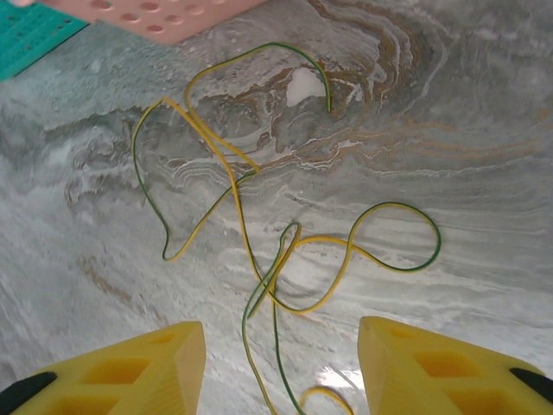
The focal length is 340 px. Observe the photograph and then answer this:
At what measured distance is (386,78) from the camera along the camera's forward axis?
14.6cm

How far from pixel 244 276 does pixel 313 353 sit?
53mm

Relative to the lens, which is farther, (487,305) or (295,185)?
(295,185)

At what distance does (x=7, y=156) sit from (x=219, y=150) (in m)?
0.270

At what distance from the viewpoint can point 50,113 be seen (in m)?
0.287

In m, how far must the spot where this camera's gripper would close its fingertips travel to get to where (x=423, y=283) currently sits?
0.076

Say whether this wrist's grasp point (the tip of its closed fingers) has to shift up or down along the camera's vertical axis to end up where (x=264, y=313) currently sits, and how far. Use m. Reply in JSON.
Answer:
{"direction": "down", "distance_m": 0.021}

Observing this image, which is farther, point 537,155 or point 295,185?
point 295,185

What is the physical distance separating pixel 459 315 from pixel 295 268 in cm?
7.5

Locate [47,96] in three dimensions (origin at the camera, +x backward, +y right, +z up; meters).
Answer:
(-0.288, -0.199, 0.096)

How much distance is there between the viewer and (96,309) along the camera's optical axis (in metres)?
0.260

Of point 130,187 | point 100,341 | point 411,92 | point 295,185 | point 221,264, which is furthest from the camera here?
point 100,341

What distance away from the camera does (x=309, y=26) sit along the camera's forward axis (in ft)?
0.535

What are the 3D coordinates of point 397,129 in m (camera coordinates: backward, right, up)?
(-0.144, 0.051, 0.034)

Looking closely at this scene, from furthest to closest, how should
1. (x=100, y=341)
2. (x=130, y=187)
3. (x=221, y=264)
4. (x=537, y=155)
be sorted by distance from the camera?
(x=100, y=341) → (x=130, y=187) → (x=221, y=264) → (x=537, y=155)

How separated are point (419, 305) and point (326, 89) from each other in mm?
105

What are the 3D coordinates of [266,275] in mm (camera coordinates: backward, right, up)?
(-180, -6, -36)

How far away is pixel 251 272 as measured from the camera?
0.185m

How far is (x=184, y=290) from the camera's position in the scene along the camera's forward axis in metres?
0.211

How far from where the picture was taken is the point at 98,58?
25.0cm

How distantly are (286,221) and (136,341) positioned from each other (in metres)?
0.104

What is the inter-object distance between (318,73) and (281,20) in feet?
0.121

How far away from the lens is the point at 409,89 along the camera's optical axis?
14.1 cm

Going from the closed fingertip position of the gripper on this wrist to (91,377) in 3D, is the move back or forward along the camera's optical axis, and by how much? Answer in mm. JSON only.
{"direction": "back", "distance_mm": 28}

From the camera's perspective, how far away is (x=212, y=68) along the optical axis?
0.191 metres

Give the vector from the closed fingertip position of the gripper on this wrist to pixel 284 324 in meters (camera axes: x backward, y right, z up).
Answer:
(-0.082, 0.003, -0.025)

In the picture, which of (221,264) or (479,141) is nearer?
(479,141)
